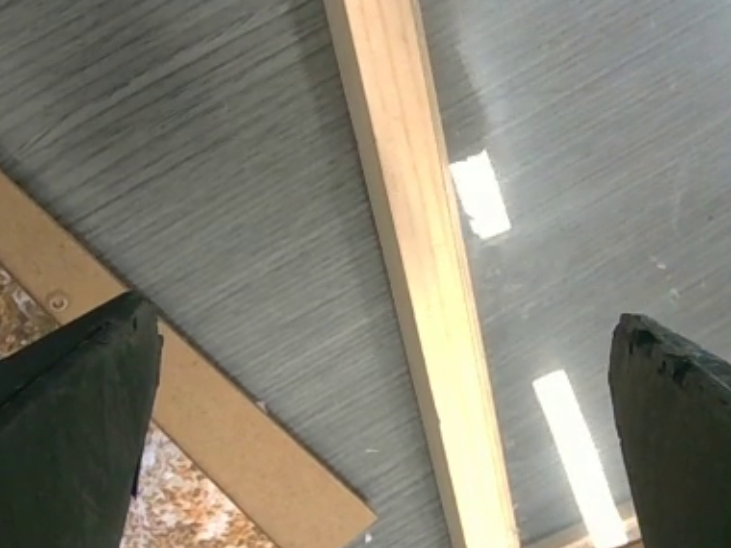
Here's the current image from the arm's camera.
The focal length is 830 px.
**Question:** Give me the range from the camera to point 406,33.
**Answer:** about 187 mm

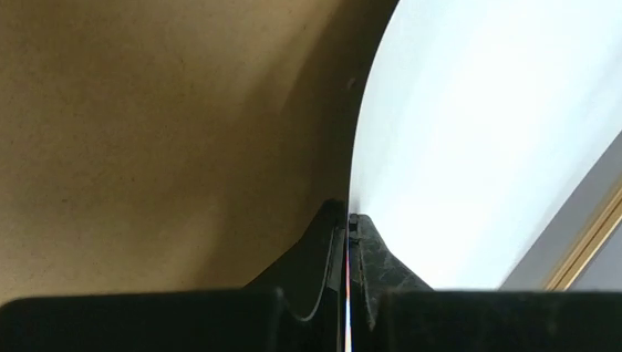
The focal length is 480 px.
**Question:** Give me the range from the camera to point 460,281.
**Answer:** about 307 mm

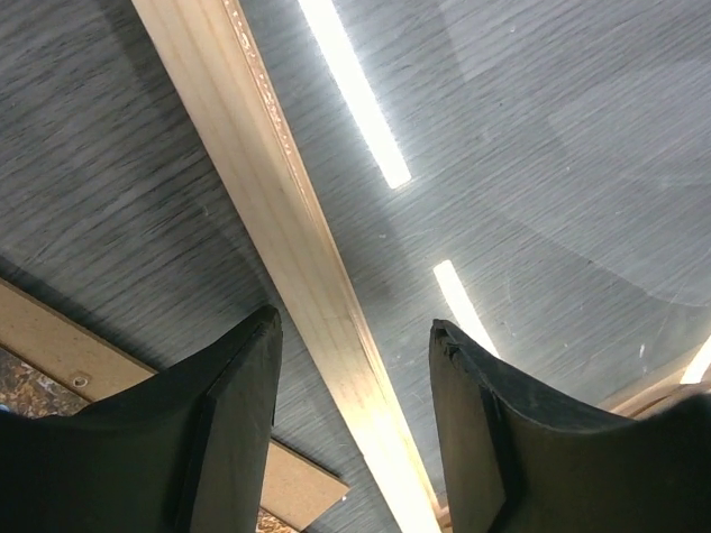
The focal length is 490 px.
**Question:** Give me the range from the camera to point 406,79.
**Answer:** about 132 mm

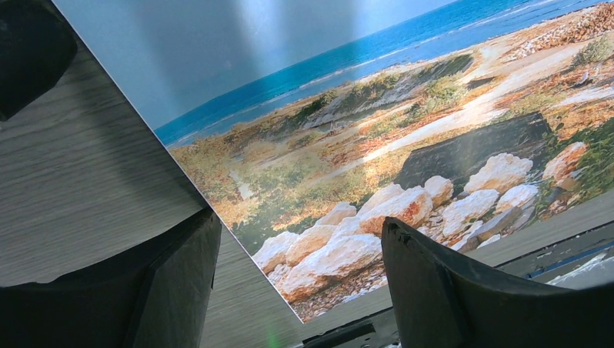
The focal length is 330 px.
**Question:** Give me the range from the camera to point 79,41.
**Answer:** about 89 mm

